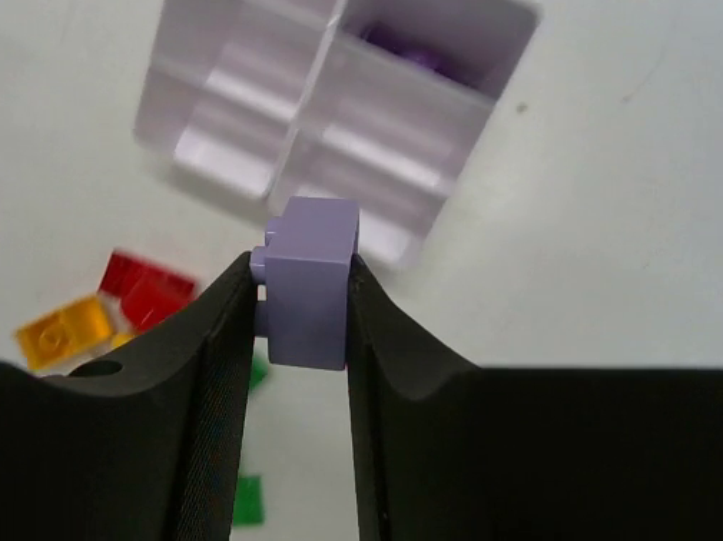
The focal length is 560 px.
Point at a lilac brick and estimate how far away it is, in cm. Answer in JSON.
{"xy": [308, 291], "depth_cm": 13.0}
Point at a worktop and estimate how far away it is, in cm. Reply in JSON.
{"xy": [612, 226], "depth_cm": 38.8}
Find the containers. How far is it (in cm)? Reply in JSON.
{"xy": [328, 55], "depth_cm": 30.1}
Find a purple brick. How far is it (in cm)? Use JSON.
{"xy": [410, 52], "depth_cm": 38.0}
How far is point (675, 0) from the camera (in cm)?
39.6
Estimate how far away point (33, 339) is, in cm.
36.7
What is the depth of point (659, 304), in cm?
38.2
